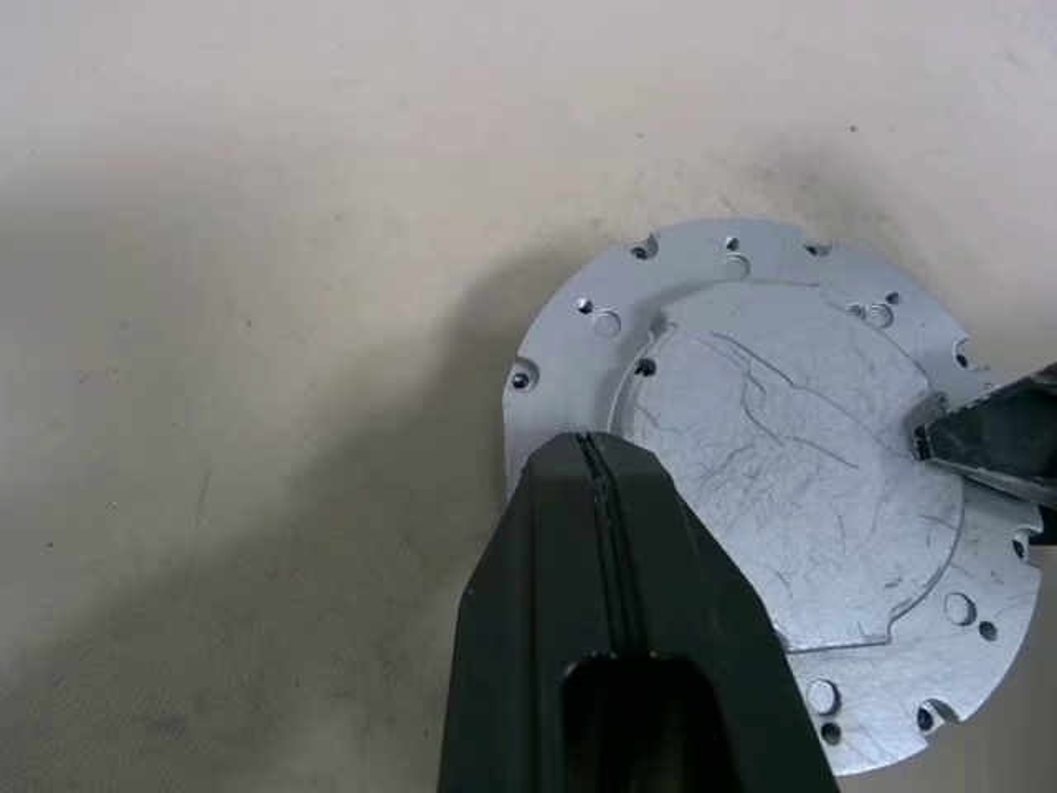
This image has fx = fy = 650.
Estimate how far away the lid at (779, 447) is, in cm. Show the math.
True size ≈ 9.6 cm
Endpoints: (574, 275), (1020, 649)
Size in pixels = sqrt((1020 - 574)^2 + (649 - 275)^2) = 582 px
Distance = focal length * true size / size in pixels = 650 * 9.6 / 582 = 10.7 cm
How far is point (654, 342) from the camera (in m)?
0.11
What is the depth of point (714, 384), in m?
0.11
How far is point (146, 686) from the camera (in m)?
0.10
